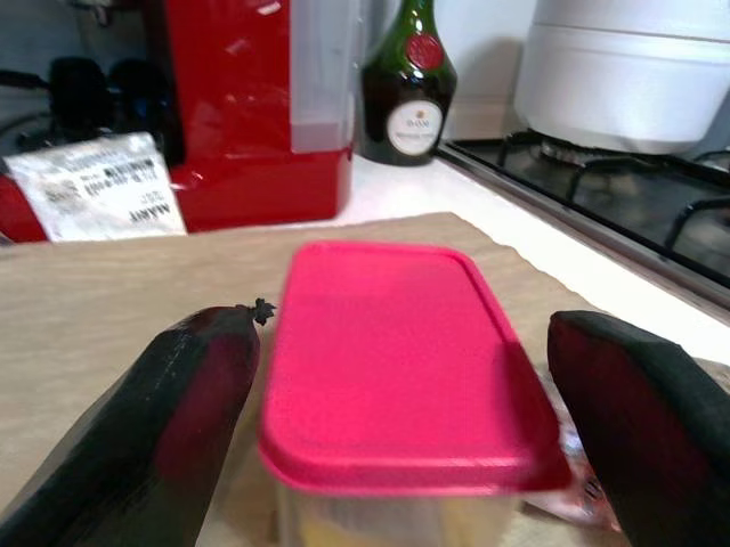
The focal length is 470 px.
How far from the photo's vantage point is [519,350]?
116 millimetres

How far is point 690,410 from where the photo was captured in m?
0.061

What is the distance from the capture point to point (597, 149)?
43.1 centimetres

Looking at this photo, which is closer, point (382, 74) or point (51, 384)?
point (51, 384)

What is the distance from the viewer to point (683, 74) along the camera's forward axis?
0.378 m

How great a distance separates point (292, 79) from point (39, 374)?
0.202 meters

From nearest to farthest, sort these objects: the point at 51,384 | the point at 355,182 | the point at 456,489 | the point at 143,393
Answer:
the point at 143,393 < the point at 456,489 < the point at 51,384 < the point at 355,182

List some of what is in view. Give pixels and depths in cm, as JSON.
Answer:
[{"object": "pink lid", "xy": [395, 364], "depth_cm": 10.8}]

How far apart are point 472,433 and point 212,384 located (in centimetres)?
5.0

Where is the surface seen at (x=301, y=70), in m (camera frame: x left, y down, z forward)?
(0.041, -0.122, 0.278)

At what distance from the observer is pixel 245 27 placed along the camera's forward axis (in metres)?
0.253

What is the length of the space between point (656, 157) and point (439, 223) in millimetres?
246

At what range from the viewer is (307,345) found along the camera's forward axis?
0.365ft

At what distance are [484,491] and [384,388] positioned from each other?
28mm

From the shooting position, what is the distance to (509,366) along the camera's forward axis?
0.110 metres

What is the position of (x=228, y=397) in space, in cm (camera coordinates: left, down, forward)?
(2.6, 2.3, 8.5)

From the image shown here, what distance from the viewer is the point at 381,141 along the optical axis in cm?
45.7

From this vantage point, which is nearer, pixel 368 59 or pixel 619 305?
pixel 619 305
